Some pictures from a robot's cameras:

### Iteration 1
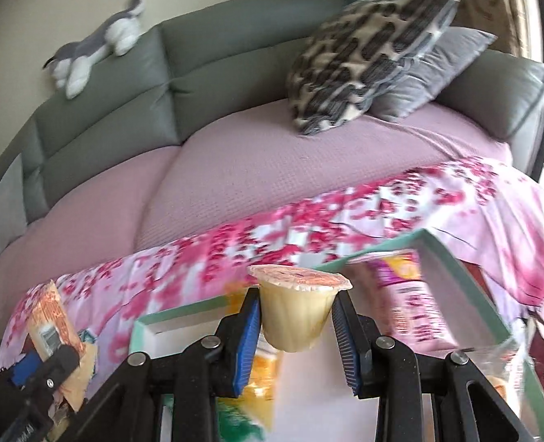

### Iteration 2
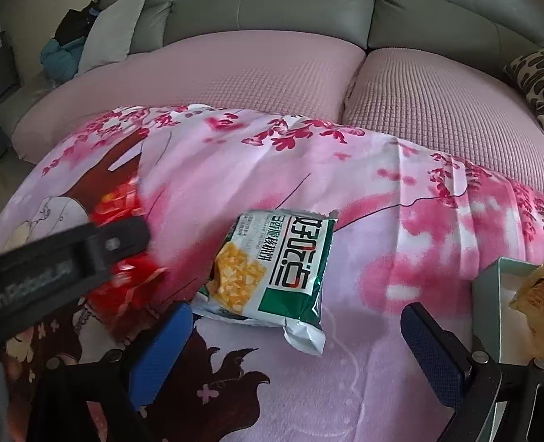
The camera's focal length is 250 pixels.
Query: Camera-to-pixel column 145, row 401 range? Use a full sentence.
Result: From where the picture was taken, pixel column 145, row 401 is about 2.3 inches away.
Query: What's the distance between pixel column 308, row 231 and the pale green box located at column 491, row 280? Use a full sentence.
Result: The distance of pixel column 308, row 231 from the pale green box located at column 491, row 280 is about 4.1 inches.
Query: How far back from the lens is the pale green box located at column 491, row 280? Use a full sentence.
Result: Measured from the camera, the pale green box located at column 491, row 280 is 3.6 inches away.
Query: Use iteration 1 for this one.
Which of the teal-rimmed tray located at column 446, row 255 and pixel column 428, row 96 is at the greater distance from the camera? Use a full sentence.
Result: Ranking the teal-rimmed tray located at column 446, row 255 and pixel column 428, row 96 by depth, the farther comes out as pixel column 428, row 96.
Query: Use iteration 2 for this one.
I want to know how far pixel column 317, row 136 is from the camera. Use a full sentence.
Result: As far as I can tell, pixel column 317, row 136 is 8.0 inches from the camera.
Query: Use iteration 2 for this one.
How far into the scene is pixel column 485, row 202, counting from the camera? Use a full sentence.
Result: The distance from the camera to pixel column 485, row 202 is 5.9 inches.
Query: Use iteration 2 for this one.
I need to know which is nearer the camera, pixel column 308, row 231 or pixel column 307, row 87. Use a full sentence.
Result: Comparing pixel column 308, row 231 with pixel column 307, row 87, the nearer to the camera is pixel column 308, row 231.
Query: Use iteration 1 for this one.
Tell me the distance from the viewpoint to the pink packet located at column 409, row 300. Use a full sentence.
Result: The estimated depth of the pink packet located at column 409, row 300 from the camera is 5.7 inches.
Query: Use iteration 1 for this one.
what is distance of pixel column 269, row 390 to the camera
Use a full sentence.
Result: Relative to the camera, pixel column 269, row 390 sits at a depth of 5.3 inches.
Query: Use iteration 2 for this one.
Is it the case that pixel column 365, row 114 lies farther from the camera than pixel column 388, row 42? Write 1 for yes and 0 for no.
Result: 0
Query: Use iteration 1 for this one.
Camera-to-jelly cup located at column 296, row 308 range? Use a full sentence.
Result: The depth of the jelly cup located at column 296, row 308 is 3.9 inches.
